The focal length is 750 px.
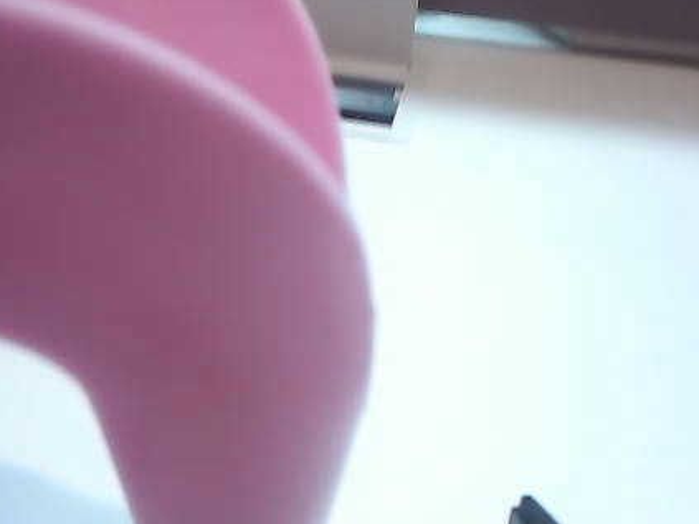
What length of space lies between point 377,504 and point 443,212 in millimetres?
172

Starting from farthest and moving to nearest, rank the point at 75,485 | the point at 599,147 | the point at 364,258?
the point at 599,147, the point at 364,258, the point at 75,485

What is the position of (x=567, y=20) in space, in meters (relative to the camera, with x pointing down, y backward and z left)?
(-0.167, -0.524, -0.151)

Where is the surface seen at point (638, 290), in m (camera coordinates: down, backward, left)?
(0.012, -0.347, -0.130)

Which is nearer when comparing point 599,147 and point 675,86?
point 599,147

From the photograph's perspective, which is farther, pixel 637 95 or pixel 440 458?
pixel 637 95

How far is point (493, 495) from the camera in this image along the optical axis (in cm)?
25.9

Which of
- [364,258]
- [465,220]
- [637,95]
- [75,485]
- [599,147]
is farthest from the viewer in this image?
[637,95]

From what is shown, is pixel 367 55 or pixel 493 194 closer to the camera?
pixel 493 194

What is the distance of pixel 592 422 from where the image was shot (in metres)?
0.286

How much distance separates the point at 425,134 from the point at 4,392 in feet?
0.890

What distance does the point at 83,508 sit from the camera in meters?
0.242

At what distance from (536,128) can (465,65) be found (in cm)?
9.1

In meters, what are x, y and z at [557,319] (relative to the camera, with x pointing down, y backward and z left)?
(0.025, -0.328, -0.089)

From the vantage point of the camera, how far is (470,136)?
1.463 feet

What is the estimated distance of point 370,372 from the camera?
0.947 ft

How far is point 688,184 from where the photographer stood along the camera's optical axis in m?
0.420

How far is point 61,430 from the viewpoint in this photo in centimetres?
26.4

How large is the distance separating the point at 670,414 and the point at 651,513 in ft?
0.154

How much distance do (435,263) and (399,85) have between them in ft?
0.605

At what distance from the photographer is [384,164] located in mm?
415

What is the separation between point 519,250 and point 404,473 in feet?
0.465

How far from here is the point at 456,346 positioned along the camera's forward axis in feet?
1.019
